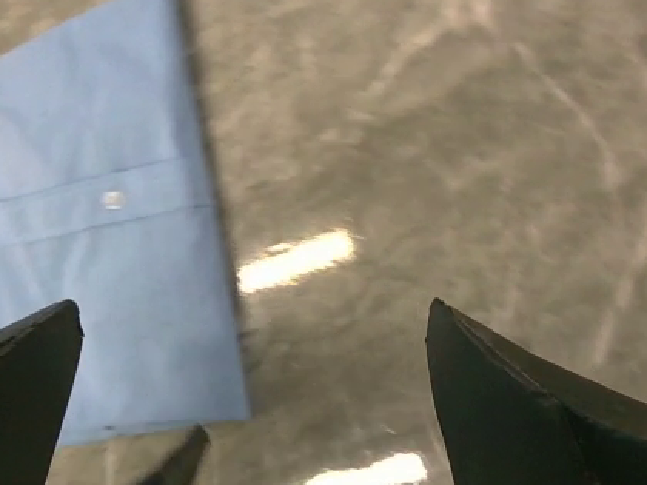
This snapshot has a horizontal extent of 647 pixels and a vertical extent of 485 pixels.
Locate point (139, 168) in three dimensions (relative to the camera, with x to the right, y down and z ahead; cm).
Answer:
(-10.8, -4.3, 34.6)

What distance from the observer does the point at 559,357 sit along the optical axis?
29.8cm

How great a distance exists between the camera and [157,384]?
0.349 metres

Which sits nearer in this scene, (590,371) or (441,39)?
(590,371)

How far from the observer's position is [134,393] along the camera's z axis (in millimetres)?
353

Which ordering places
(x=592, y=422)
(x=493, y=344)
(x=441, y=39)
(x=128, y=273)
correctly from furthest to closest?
(x=128, y=273), (x=441, y=39), (x=493, y=344), (x=592, y=422)

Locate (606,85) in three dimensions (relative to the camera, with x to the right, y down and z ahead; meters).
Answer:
(0.133, -0.074, 0.297)

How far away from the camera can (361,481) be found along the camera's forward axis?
32.5 centimetres

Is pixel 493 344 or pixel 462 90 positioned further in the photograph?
pixel 462 90

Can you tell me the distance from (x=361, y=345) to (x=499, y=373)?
0.227m

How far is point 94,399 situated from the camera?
0.363 metres

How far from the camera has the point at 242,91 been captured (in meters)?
0.355

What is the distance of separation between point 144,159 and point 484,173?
0.618ft

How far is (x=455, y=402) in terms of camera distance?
0.129 metres

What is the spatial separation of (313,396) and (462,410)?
21.9cm

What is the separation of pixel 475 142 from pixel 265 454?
0.674 feet

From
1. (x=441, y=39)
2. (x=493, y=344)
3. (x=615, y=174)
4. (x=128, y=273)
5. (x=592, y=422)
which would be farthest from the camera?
(x=128, y=273)

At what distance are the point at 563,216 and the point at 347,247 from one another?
0.108m

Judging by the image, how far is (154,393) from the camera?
34.9 cm

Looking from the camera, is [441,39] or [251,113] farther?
[251,113]

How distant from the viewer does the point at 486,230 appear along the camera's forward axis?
0.311m

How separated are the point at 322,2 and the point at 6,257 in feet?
0.830

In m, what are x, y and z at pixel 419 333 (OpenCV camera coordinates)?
(0.049, 0.047, 0.319)
